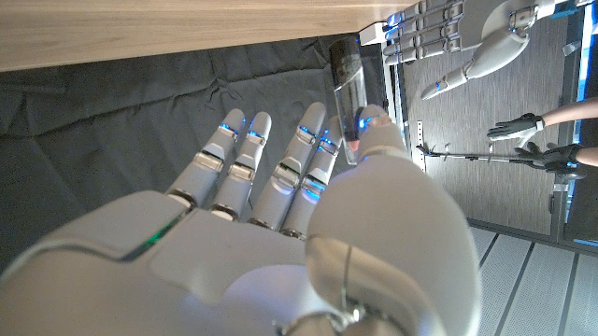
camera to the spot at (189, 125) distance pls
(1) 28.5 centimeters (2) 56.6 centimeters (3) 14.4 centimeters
2
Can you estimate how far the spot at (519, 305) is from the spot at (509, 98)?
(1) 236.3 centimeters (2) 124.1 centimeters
2
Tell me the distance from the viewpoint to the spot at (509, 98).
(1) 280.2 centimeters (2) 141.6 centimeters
2
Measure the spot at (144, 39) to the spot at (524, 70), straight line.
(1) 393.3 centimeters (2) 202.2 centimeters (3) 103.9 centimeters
2
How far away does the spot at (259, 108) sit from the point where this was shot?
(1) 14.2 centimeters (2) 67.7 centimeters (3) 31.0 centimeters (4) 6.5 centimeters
2
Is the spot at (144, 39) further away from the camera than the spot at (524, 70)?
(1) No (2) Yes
1
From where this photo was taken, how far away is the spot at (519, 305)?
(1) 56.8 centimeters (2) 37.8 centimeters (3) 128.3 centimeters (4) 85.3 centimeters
3
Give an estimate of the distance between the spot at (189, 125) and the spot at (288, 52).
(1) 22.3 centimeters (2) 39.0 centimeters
2
